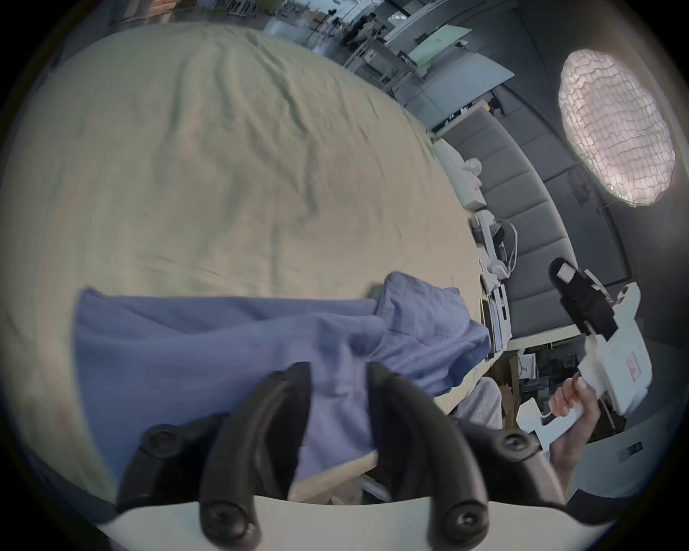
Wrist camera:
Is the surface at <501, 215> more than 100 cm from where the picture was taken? No.
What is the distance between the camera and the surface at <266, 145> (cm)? 19.7 cm.
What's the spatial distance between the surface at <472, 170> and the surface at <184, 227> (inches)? 34.2 in.
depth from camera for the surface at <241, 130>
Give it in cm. 18.0 cm.
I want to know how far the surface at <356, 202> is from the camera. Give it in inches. 10.3 in.
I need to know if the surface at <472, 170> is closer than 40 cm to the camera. No.
